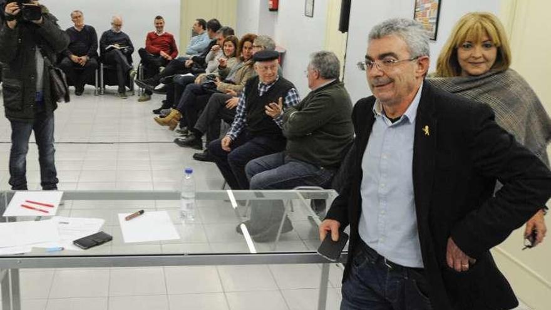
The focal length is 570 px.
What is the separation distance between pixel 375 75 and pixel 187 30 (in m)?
9.78

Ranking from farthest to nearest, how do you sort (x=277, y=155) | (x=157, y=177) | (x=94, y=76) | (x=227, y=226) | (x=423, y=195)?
1. (x=94, y=76)
2. (x=157, y=177)
3. (x=277, y=155)
4. (x=227, y=226)
5. (x=423, y=195)

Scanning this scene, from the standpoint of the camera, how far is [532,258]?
286 cm

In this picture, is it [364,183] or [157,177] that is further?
[157,177]

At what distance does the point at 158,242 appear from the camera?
2.00 meters

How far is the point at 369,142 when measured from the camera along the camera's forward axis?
5.31ft

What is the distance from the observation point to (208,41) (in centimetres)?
809

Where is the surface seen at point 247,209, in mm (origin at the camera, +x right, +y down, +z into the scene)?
(-116, 226, 2371)

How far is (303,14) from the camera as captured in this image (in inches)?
262

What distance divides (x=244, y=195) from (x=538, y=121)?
3.99 feet

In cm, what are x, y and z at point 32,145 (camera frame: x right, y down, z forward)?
(-245, -9, 577)

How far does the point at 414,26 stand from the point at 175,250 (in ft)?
3.50

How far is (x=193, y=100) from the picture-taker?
20.3 ft

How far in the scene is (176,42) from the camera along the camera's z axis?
10453mm

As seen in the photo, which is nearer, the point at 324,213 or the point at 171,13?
the point at 324,213

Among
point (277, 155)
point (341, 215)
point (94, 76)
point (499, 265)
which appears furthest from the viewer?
point (94, 76)

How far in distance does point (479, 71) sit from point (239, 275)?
1.79 meters

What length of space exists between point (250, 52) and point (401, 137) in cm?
421

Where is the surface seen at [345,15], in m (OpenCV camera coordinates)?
(0.62, -1.24, 5.11)

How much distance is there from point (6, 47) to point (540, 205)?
10.4 ft

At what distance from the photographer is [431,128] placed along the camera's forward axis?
4.69ft

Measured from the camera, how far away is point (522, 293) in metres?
2.95

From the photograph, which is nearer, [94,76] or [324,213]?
[324,213]
